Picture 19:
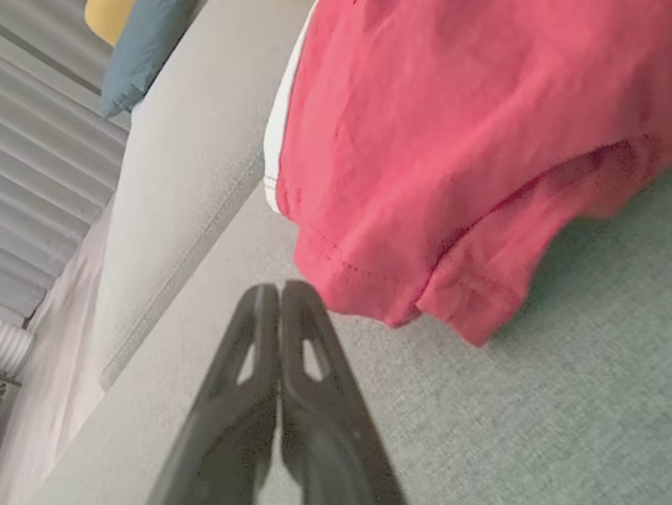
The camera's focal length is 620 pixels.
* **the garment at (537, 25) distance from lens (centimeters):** 16.8
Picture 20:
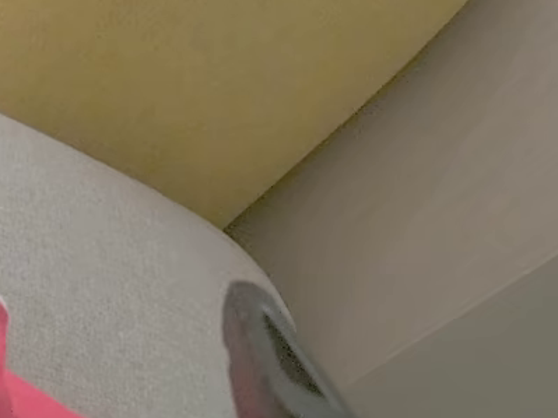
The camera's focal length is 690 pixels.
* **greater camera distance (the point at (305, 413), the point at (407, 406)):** point at (407, 406)
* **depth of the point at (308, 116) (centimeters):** 54.8
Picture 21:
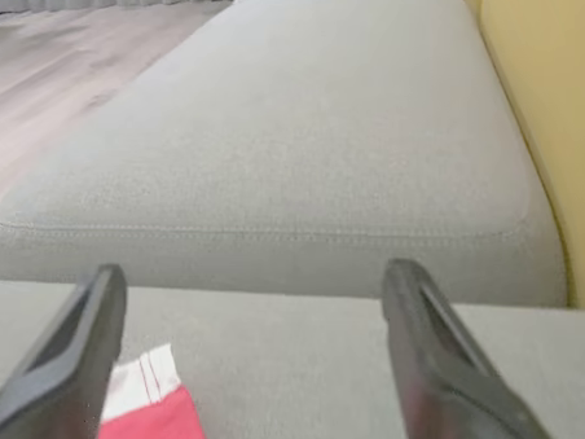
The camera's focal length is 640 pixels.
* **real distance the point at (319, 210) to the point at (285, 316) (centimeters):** 20.0
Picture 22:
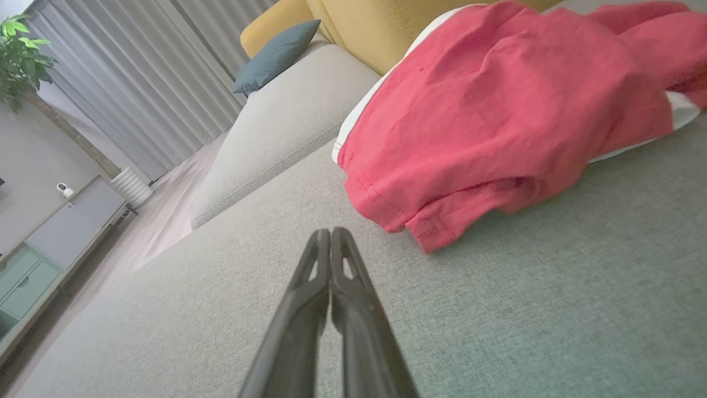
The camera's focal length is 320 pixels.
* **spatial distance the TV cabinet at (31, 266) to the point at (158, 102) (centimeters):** 226.2
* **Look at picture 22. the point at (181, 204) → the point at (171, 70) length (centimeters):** 194.6
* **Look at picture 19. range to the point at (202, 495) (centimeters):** 6.7
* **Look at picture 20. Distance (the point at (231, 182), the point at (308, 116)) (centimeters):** 7.9
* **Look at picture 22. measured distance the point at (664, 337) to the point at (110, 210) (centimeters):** 340.2
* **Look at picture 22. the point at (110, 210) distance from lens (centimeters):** 266.6
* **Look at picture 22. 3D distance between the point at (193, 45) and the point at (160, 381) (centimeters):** 387.1
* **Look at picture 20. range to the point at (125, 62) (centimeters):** 47.1
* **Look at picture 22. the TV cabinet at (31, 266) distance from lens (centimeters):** 185.8
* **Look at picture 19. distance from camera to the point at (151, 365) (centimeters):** 44.0
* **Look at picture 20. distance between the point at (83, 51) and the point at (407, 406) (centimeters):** 34.6
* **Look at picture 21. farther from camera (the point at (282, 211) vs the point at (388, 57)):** point at (388, 57)
